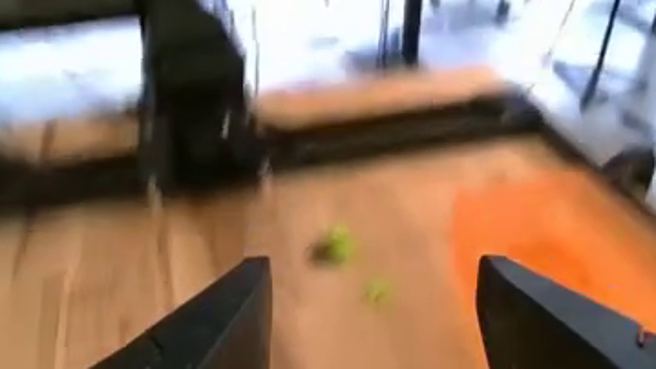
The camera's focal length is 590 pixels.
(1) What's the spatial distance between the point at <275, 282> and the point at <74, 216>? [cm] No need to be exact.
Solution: Close to 21 cm.
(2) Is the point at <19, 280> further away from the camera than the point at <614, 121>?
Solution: no
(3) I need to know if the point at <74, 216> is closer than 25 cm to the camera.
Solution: no
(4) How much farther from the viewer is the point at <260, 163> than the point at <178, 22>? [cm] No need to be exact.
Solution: by 8 cm
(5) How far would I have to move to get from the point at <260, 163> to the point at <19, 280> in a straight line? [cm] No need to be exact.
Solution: That's roughly 24 cm.
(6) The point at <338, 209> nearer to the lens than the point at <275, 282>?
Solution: no
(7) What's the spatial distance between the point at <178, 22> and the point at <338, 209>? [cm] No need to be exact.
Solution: About 22 cm.
